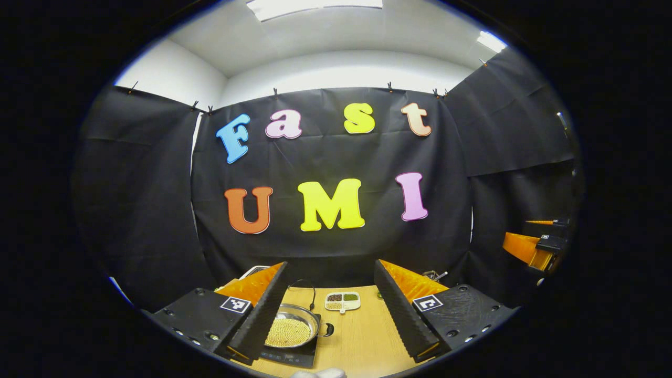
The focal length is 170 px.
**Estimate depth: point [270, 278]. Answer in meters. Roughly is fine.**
0.11 meters

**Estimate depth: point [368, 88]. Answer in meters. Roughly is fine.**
0.86 meters

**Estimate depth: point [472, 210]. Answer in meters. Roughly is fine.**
0.77 meters

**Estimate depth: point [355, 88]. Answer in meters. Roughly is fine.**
0.86 meters

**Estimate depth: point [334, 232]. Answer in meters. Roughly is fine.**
0.82 meters

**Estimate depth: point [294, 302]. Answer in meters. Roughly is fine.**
0.57 meters

